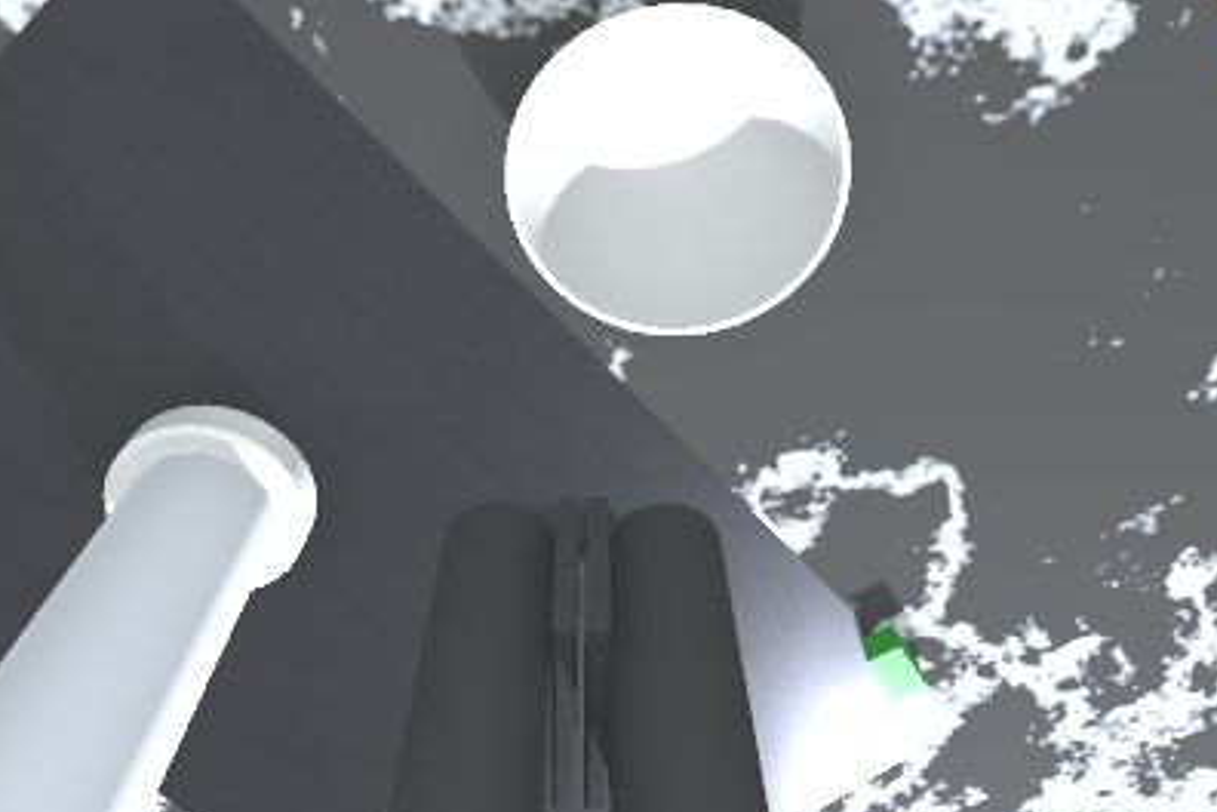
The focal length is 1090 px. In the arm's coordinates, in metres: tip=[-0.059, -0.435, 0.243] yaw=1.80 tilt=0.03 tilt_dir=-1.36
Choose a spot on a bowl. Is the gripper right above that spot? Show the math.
Bowl: at (677, 170)
Going straight down, the gripper lands at: (613, 42)
Error right in the picture ≈ 0.026 m
Error up in the picture ≈ -0.052 m
Picture right, in the arm's axes = (cos(yaw), sin(yaw)) = (cos(1.80), sin(1.80)) = (-0.227, 0.974)
Picture up, in the arm's axes = (-sin(yaw), cos(yaw)) = (-0.974, -0.227)
Move = error right · picture right + error up · picture up = 0.026 · (-0.227, 0.974) + (-0.052) · (-0.974, -0.227) = (0.045, 0.037) m
New position = tip + move = (-0.059, -0.435) + (0.045, 0.037) = (-0.014, -0.398) m
Length of the move = √(0.045² + 0.037²) = 0.058 m
Lined up (within 0.02 m)? 0.058 ≥ 0.02, so no
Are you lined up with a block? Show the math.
Block: at (892, 662)
Going straight down, the gripper lands at: (613, 42)
Error right in the picture ≈ 0.137 m
Error up in the picture ≈ -0.288 m
Picture right, in the arm's axes = (cos(yaw), sin(yaw)) = (cos(1.80), sin(1.80)) = (-0.227, 0.974)
Picture up, in the arm's axes = (-sin(yaw), cos(yaw)) = (-0.974, -0.227)
Move = error right · picture right + error up · picture up = 0.137 · (-0.227, 0.974) + (-0.288) · (-0.974, -0.227) = (0.249, 0.199) m
New position = tip + move = (-0.059, -0.435) + (0.249, 0.199) = (0.190, -0.236) m
Length of the move = √(0.249² + 0.199²) = 0.319 m
Lined up (within 0.02 m)? 0.319 ≥ 0.02, so no
